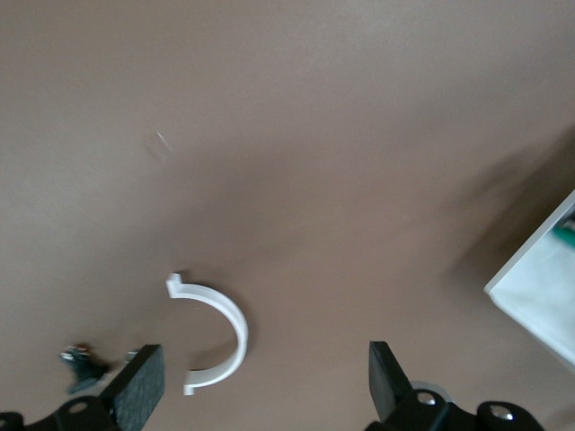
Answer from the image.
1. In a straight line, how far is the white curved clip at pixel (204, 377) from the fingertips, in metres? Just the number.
0.407
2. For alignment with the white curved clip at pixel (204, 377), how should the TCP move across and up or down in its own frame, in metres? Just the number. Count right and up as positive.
[-0.118, -0.203]
